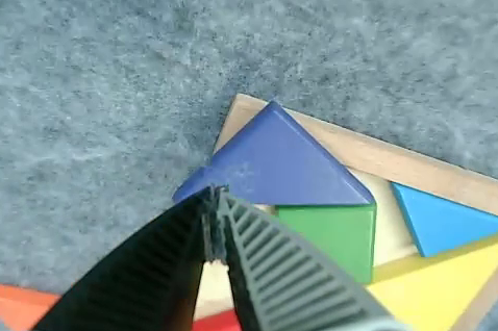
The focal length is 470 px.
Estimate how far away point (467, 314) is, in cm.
18.2
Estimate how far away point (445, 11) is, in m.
0.142
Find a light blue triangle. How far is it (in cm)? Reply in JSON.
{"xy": [442, 225], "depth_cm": 16.5}
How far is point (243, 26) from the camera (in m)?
0.146
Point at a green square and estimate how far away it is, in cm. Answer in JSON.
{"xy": [340, 231], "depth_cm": 16.3}
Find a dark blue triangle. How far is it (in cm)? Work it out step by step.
Location: (271, 163)
Endpoints: (273, 102), (273, 204)
Apparent size = 204 - 102 = 102 px
Actual size: about 3.5 cm
Depth = focal length * actual size / apparent size = 470 * 3.5 / 102 = 16.1 cm
